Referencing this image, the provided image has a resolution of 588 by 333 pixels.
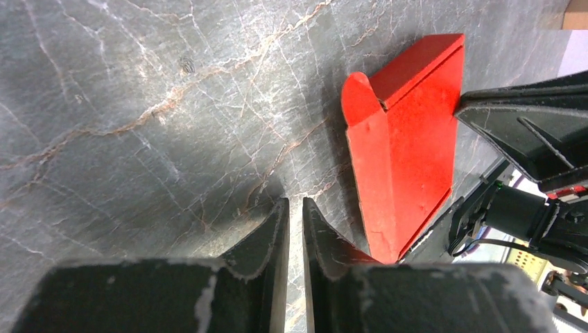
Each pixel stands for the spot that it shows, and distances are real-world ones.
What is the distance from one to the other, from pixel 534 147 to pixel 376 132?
0.138m

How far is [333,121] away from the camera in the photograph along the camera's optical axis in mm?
157

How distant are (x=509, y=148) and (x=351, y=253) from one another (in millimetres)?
185

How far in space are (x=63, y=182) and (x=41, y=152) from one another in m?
0.010

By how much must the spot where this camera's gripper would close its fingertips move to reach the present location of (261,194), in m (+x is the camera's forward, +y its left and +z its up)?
(-0.009, 0.016, 0.006)

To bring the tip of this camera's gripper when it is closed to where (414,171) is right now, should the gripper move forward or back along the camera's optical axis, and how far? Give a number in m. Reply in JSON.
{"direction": "forward", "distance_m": 0.036}

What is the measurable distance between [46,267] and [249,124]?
0.081 metres

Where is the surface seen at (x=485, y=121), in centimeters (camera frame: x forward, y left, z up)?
(19.4, -12.2, 3.0)

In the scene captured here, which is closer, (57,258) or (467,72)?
(57,258)

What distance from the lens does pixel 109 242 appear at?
0.332 ft

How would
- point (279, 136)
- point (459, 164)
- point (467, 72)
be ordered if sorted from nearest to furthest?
point (279, 136), point (467, 72), point (459, 164)

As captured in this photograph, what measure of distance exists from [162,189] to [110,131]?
0.087 ft

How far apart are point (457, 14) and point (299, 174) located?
0.544 ft

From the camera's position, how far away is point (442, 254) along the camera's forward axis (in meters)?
0.380

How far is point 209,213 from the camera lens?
125 mm

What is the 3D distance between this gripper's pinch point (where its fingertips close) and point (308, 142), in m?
0.032

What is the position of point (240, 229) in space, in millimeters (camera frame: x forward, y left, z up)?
(140, 27, -29)

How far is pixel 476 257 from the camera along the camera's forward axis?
0.508 metres

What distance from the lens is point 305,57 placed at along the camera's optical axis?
131 millimetres

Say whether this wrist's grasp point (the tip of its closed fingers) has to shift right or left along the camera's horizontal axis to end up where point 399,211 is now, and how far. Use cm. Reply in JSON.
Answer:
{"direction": "right", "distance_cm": 6.6}

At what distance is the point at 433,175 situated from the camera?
0.210 m

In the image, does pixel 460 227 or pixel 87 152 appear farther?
pixel 460 227

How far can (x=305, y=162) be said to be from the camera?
15.4 cm

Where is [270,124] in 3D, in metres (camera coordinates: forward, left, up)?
(0.131, 0.012, 0.019)

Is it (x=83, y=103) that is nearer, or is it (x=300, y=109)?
(x=83, y=103)

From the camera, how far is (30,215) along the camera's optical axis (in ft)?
0.275

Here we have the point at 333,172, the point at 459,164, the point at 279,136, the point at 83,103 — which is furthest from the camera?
the point at 459,164
